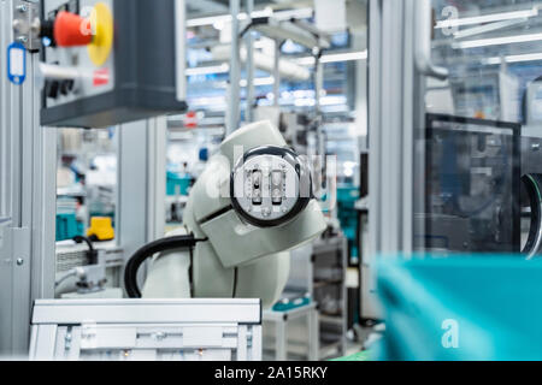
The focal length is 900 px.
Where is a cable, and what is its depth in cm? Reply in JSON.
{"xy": [149, 253], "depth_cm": 198.4}
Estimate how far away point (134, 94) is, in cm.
125.8
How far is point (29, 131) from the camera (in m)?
1.78
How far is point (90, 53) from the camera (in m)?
1.29
